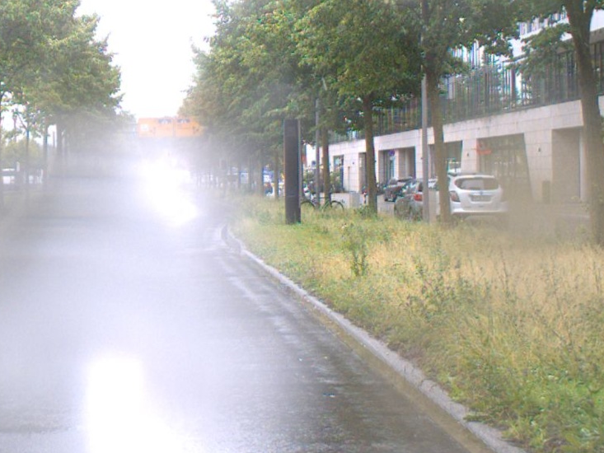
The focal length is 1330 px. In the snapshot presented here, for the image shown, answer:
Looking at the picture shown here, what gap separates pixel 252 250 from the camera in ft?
91.0

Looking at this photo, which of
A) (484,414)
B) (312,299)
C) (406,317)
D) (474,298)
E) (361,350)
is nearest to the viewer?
(484,414)

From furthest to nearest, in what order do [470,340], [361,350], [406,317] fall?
[361,350], [406,317], [470,340]

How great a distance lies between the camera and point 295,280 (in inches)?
759

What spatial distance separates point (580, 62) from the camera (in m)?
19.2

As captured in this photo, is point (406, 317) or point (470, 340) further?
point (406, 317)

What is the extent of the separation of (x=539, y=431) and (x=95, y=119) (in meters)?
72.8

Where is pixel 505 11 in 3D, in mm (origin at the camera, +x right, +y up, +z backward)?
(4528, 4577, -30091)

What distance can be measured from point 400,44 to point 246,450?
76.6 feet

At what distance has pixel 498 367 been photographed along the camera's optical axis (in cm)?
876

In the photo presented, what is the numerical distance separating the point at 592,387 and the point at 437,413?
207cm

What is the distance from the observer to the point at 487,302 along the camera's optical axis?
32.9 feet

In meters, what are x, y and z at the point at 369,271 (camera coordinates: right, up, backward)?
(0.80, -0.51, -16.20)

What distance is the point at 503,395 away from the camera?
8764mm

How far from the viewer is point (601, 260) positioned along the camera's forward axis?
16068 millimetres

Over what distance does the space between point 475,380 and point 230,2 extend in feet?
129

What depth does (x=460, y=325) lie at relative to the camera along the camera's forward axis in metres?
10.7

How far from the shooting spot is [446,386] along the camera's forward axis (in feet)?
32.2

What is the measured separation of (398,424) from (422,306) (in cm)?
337

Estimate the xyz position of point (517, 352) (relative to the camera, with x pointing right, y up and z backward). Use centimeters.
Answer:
(148, -83, -940)

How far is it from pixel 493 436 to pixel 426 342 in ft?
10.9

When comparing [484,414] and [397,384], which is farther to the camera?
[397,384]
